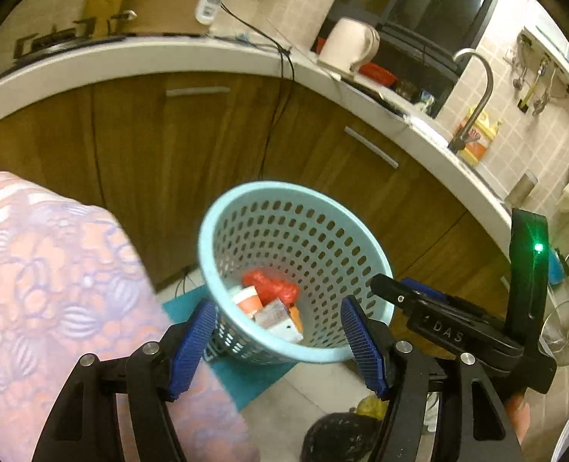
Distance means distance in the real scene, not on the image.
The direct distance between the spot at (227, 214) and the spot at (133, 84) works out to 10.4 inches.
The spot at (133, 84) appears at a camera distance of 10.0 inches.
The distance of the spot at (466, 257) from the spot at (394, 168) is about 10.3 inches.
Measured from the camera, the farther of the spot at (111, 178) and the spot at (147, 393) is the spot at (111, 178).
The spot at (466, 257) sits 16.1 inches from the camera.
Between the spot at (227, 214) and the spot at (394, 168), the object deeper in the scene is the spot at (394, 168).
